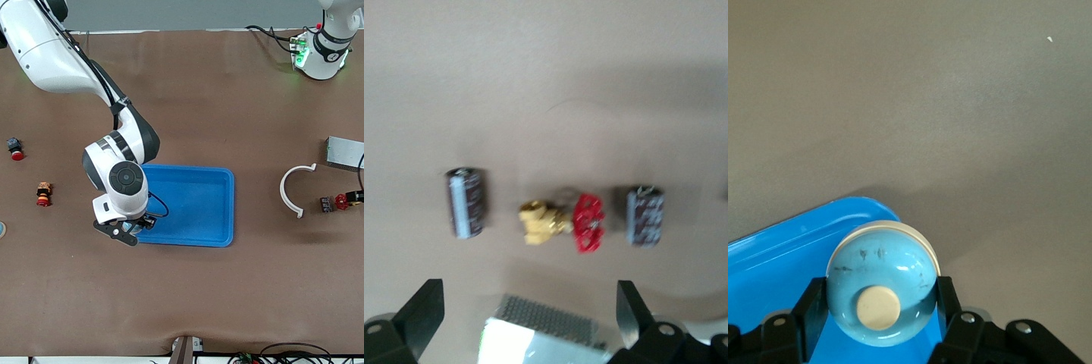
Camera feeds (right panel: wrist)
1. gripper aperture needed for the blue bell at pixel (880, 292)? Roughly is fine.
5 centimeters
